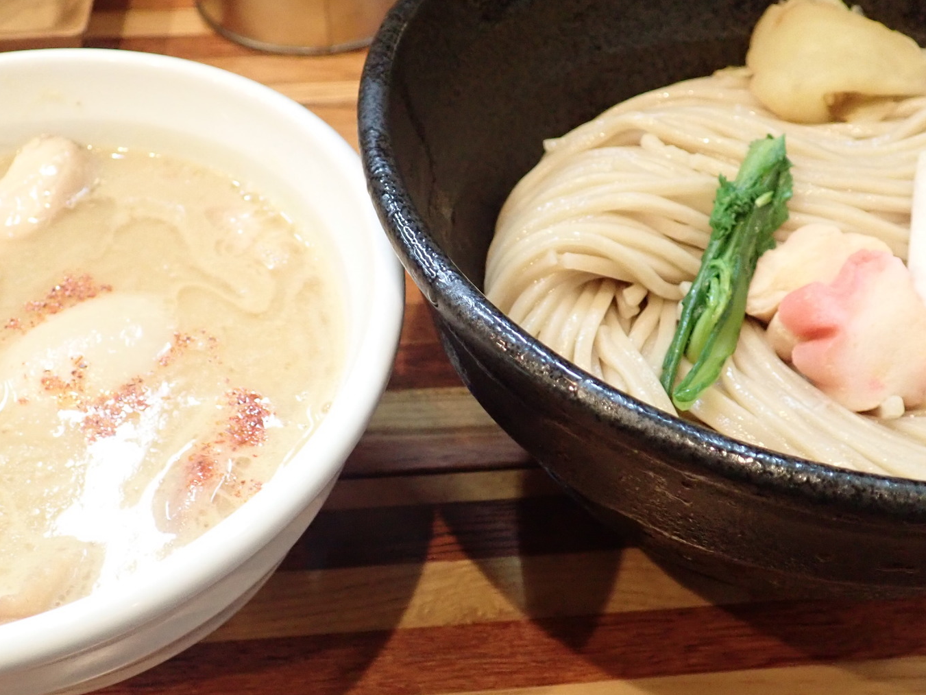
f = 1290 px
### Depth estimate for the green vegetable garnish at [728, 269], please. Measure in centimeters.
about 30.0cm

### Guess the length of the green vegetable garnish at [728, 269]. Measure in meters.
about 0.068m

